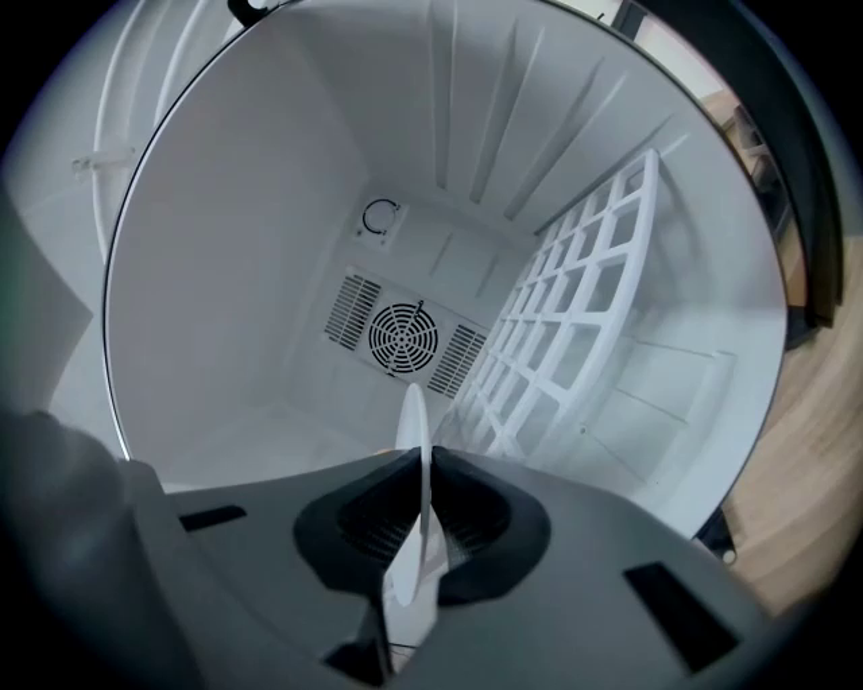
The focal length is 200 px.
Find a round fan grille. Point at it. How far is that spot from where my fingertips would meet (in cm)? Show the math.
Where the fingertips would meet: at (417, 445), depth ≈ 10.7 cm
Round fan grille: at (402, 334), depth ≈ 22.9 cm
Ahead = object depth - fingertip depth = 22.9 - 10.7 = 12.2 cm
Right of the fingertips ≈ -2.5 cm
Down from the fingertips ≈ -6.9 cm
Straight-line distance = √(ahead² + right² + down²) = √(12.2² + (-2.5)² + (-6.9)²) = 14.2 cm
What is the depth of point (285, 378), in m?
0.252
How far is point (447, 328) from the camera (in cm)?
23.4
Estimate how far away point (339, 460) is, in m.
0.230
